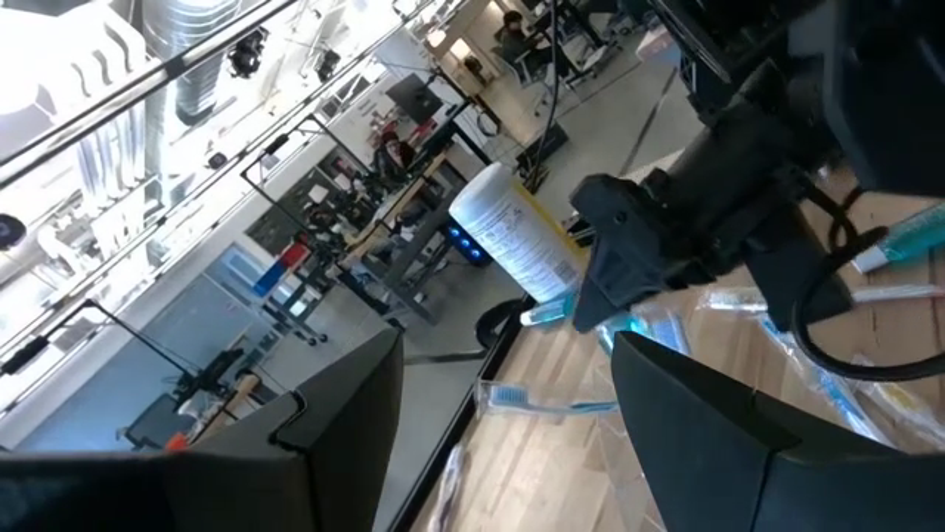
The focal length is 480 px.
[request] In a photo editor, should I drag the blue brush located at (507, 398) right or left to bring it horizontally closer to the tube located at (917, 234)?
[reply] right
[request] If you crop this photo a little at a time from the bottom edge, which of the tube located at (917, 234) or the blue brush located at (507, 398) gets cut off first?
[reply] the blue brush
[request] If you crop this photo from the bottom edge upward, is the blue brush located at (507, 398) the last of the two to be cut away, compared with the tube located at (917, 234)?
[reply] no
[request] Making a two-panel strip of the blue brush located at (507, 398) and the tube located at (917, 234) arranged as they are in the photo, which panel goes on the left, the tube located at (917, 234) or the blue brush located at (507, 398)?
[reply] the blue brush
